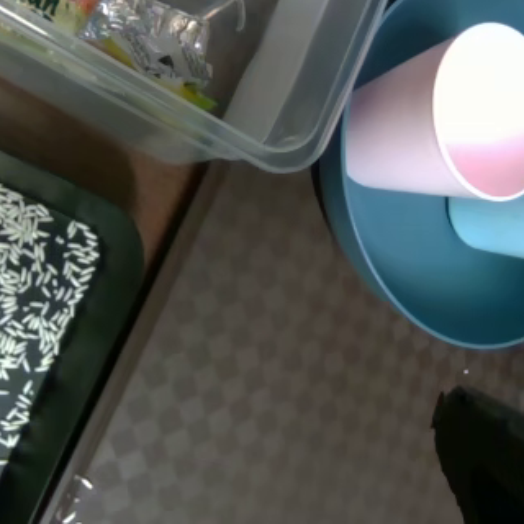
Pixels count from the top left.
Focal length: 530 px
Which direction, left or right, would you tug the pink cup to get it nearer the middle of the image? left
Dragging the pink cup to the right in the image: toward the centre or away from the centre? away from the centre
